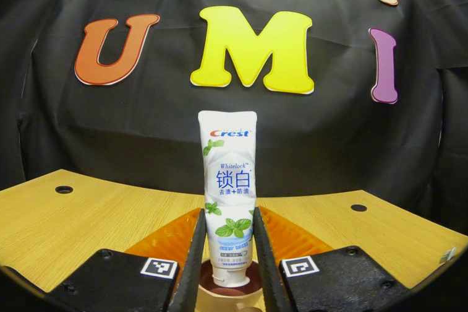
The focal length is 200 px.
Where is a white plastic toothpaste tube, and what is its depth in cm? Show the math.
Pixel: (228, 191)
Opposite edges: (204, 198), (255, 199)
Size in the image = √((255 - 204)² + (199 - 198)²) = 51 px
Actual size ≈ 3.4 cm
Distance = focal length · actual size / size in the image = 200 · 3.4 / 51 = 13.3 cm
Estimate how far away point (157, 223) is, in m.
0.314
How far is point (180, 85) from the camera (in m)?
0.494
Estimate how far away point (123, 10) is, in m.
0.483
